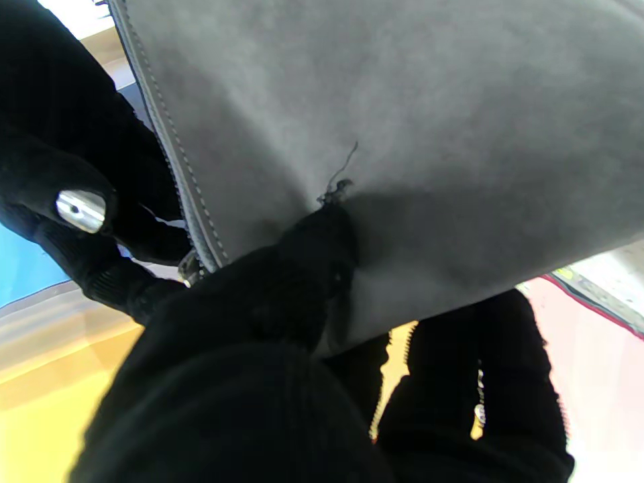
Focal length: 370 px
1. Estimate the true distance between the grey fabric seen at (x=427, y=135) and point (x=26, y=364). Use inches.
25.3 in
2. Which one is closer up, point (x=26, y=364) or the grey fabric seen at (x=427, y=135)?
The grey fabric seen at (x=427, y=135)
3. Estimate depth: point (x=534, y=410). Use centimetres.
10.9 cm
